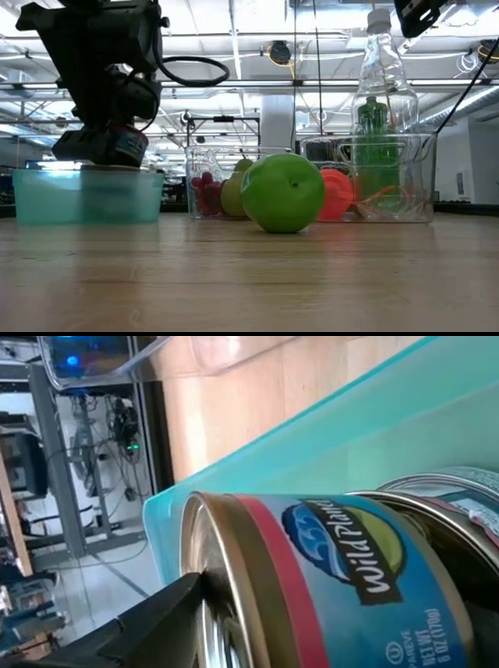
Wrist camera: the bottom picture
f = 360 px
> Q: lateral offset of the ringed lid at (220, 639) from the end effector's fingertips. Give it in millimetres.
21 mm left
